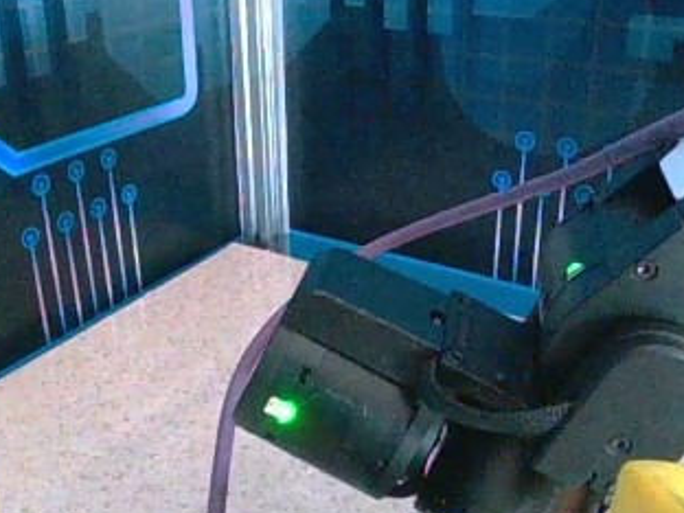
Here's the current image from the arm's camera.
<question>How much more remote from the camera is the surface at (112,314) than the surface at (560,496) in centimeters? Roughly is fine. Reply in plain English.</question>
<answer>The gap is 45 centimetres.</answer>
<question>what is distance of the surface at (395,380) to the camera
I need it in centimeters. Roughly is fine. Reply in plain English.</question>
<answer>I'd say 28 centimetres.</answer>
<question>How far away from the viewer does the surface at (231,270) sit in centimeters? Roughly is fine. Reply in plain English.</question>
<answer>Around 80 centimetres.</answer>
<question>Can you tell how far the surface at (553,86) is from the camera in centimeters? Roughly is fine. Reply in plain English.</question>
<answer>Somewhere near 70 centimetres.</answer>
<question>Guess how far the surface at (682,25) is from the lens. I need it in centimeters. Roughly is fine. Reply in plain English.</question>
<answer>Approximately 63 centimetres.</answer>
<question>At what distance from the camera does the surface at (259,509) appear in centimeters? Roughly is fine. Reply in plain English.</question>
<answer>That's 52 centimetres.</answer>
<question>Find the distance between the surface at (395,380) and the surface at (560,496). I need it in centimeters. Roughly is fine. Reply in plain English.</question>
<answer>Looks like 6 centimetres.</answer>
